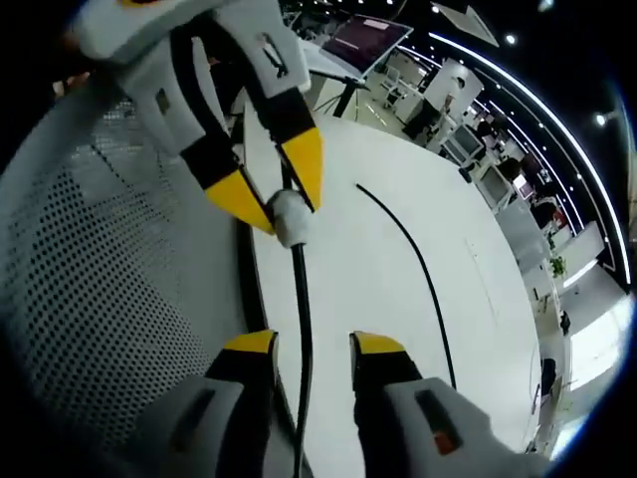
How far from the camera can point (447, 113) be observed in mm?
2785

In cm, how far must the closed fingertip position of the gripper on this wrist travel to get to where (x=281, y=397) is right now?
13.2

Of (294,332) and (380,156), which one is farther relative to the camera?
(380,156)

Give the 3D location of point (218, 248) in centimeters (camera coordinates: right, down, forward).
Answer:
(-12.7, 0.9, 24.7)

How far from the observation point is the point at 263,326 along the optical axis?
222 millimetres

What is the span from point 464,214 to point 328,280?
612mm

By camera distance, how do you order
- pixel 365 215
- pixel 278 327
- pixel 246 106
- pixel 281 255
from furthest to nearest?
1. pixel 246 106
2. pixel 365 215
3. pixel 281 255
4. pixel 278 327

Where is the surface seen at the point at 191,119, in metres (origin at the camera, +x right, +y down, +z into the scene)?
(-0.055, -0.053, 0.068)

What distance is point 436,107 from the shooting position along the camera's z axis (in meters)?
2.813

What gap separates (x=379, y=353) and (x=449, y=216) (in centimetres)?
59.4

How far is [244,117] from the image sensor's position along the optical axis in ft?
1.334

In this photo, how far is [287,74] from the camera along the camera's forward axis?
7.3 centimetres

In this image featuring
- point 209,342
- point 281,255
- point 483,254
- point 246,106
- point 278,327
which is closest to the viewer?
point 209,342

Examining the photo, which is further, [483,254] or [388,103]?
[388,103]

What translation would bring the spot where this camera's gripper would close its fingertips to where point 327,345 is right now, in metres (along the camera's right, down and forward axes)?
(0.007, 0.063, 0.108)

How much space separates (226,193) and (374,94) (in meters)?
5.927

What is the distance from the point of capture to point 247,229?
282 mm

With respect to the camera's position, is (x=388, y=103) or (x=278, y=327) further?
(x=388, y=103)

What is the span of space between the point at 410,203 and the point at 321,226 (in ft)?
0.884

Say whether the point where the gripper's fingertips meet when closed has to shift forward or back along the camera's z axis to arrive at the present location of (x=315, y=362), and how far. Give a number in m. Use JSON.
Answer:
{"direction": "forward", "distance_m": 0.090}

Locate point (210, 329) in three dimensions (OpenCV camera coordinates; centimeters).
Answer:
(-11.9, 9.6, 19.5)

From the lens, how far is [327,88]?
5.690 feet

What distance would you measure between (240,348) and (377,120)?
3.907 meters

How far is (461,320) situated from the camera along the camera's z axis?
1.125 feet

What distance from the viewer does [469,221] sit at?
599mm

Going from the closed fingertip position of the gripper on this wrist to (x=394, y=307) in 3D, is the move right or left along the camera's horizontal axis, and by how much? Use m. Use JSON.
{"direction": "right", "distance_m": 0.113}

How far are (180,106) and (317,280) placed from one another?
0.246 m
